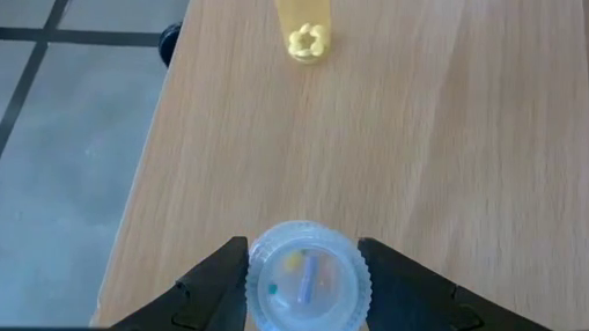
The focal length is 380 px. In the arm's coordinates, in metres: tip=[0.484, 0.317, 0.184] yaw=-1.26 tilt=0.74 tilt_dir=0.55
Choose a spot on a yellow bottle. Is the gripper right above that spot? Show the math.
Yellow bottle: at (301, 21)
Where the gripper would land: (310, 255)
Error right in the picture ≈ -0.003 m
Error up in the picture ≈ 0.102 m
Picture right, in the arm's axes = (cos(yaw), sin(yaw)) = (cos(-1.26), sin(-1.26)) = (0.306, -0.952)
Picture up, in the arm's axes = (-sin(yaw), cos(yaw)) = (0.952, 0.306)
Move = error right × picture right + error up × picture up = -0.003 × (0.306, -0.952) + 0.102 × (0.952, 0.306) = (0.096, 0.034) m
Goal = tip + move = (0.484, 0.317) + (0.096, 0.034) = (0.580, 0.351) m
Length of the move = √(0.096² + 0.034²) = 0.102 m
Lined up (within 0.02 m)? 0.102 ≥ 0.02, so no
